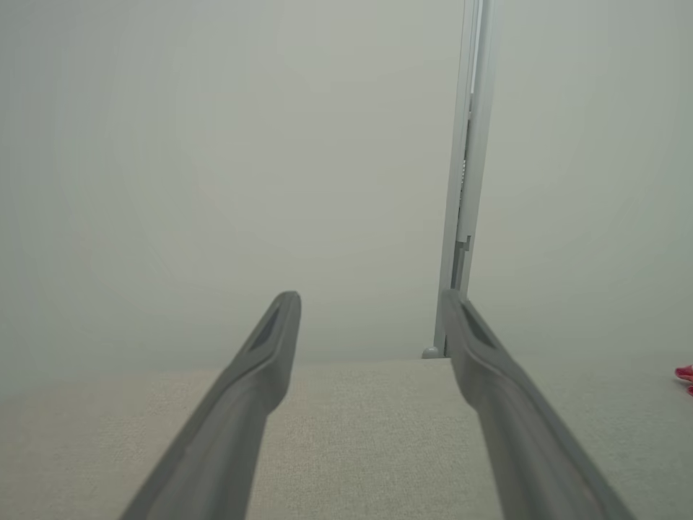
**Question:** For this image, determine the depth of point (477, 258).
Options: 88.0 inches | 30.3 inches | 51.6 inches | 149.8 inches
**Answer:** 30.3 inches

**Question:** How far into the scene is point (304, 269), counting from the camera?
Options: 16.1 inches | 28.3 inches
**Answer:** 28.3 inches

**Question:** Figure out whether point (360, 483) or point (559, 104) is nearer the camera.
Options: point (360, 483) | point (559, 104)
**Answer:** point (360, 483)

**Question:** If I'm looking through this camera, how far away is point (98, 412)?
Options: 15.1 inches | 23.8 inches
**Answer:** 15.1 inches

